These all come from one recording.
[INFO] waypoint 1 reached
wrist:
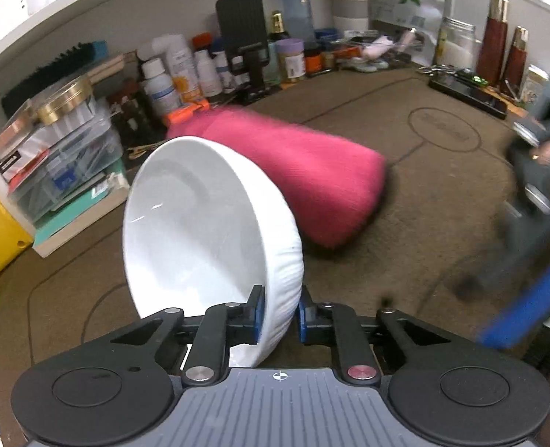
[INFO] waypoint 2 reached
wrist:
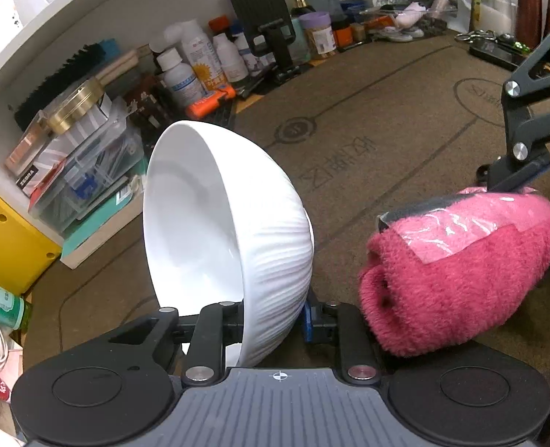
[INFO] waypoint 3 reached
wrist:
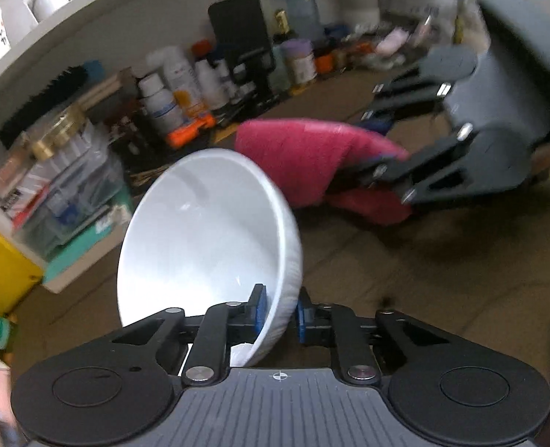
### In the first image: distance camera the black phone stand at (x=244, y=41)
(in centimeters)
About 31.2 cm

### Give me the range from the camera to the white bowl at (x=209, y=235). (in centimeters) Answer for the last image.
About 16.9 cm

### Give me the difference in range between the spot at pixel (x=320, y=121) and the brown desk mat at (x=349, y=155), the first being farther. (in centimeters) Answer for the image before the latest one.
About 3.8 cm

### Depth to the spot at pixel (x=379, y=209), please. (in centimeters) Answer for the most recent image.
About 19.0 cm

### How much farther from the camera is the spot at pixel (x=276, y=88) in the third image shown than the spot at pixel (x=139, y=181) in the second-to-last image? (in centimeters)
9.6 cm

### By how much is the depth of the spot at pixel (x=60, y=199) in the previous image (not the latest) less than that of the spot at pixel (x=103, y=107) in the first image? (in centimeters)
3.7 cm

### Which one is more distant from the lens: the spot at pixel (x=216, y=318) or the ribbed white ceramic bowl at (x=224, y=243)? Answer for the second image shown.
The ribbed white ceramic bowl at (x=224, y=243)

